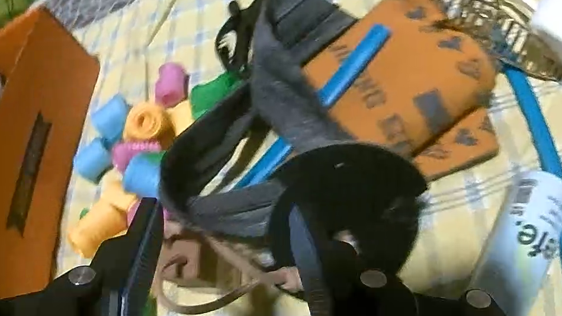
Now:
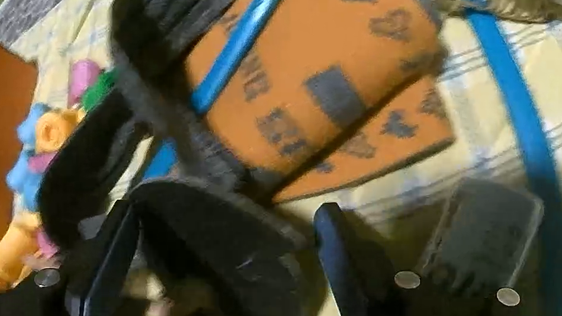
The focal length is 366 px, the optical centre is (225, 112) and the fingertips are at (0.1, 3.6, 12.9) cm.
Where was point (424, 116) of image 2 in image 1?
[483, 132]
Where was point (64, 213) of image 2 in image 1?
[183, 191]
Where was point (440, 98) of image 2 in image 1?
[491, 122]
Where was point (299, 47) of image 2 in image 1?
[406, 75]
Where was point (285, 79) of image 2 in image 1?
[396, 96]
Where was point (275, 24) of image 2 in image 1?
[383, 57]
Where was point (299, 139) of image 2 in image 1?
[407, 138]
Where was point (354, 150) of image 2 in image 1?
[433, 153]
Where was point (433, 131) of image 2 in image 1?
[488, 143]
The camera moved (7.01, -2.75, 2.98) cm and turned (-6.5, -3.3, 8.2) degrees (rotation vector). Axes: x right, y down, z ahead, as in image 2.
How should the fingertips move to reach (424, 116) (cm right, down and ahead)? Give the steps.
Same point in image 1: (483, 132)
Lens distortion: too large to triangulate
Depth by eye ≈ 11.6 cm
Right of the camera ≈ 7.1 cm
Down from the camera ≈ 0.2 cm
From the fingertips = (right, down, depth) - fingertips = (7.1, 0.2, 11.6) - (0.1, 3.6, 12.9) = (7.0, -3.4, -1.3) cm
Would the fingertips close on that exact spot? no
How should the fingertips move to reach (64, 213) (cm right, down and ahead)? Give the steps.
Same point in image 1: (183, 191)
Lens distortion: too large to triangulate
Depth by eye ≈ 15.9 cm
Right of the camera ≈ -7.7 cm
Down from the camera ≈ 4.9 cm
From the fingertips = (right, down, depth) - fingertips = (-7.7, 4.9, 15.9) - (0.1, 3.6, 12.9) = (-7.8, 1.3, 3.0) cm
Would the fingertips close on that exact spot? no
